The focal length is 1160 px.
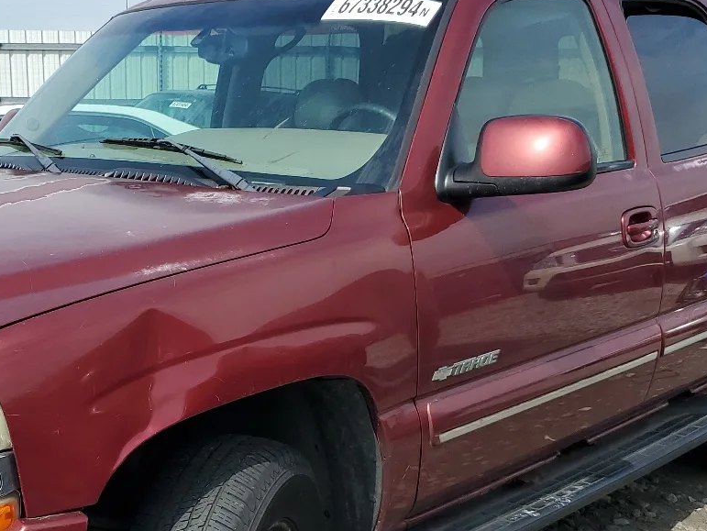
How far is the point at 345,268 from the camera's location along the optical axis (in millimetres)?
2763

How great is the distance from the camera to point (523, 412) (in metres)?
3.41

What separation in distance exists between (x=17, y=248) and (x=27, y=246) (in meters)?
0.03

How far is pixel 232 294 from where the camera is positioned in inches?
98.3

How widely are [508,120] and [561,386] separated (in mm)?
933

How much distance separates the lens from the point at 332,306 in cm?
272

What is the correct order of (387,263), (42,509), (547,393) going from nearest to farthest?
(42,509) → (387,263) → (547,393)

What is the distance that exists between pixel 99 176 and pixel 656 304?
6.26ft

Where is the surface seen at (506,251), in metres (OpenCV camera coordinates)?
(0.41, -0.03, 3.22)

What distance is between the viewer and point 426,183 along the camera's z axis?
9.96 ft

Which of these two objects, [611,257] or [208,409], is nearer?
[208,409]

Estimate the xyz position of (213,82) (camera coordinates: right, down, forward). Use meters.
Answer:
(-0.42, -0.54, 3.49)

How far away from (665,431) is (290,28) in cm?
206

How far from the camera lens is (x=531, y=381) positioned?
341 cm

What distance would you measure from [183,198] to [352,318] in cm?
53

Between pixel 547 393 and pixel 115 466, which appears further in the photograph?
pixel 547 393

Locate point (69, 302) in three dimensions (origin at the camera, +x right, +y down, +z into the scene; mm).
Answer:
(-555, 70, 2228)

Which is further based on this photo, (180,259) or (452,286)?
(452,286)

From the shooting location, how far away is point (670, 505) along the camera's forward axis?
4845mm

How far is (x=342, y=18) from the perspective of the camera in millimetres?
3430

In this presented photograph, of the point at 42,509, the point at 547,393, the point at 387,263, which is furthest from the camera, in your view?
the point at 547,393

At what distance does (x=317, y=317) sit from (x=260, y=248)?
0.21 meters

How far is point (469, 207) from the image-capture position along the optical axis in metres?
3.14
